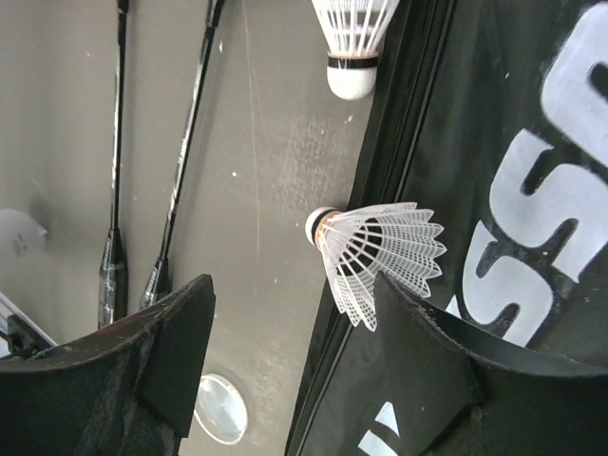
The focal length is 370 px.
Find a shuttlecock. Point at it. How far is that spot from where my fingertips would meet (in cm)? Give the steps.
Where the fingertips would meet: at (294, 281), depth ~ 14.9 cm
Shuttlecock: at (387, 237), depth ~ 19.0 cm
Forward = object depth - fingertip depth = 19.0 - 14.9 = 4.1 cm
Right of the fingertips ~ 4.6 cm
Down from the fingertips ~ -1.7 cm
Distance = sqrt(forward**2 + right**2 + down**2) = sqrt(4.1**2 + 4.6**2 + (-1.7)**2) = 6.4 cm
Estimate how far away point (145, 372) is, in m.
0.080
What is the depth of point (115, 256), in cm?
36.0
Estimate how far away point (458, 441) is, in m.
0.073
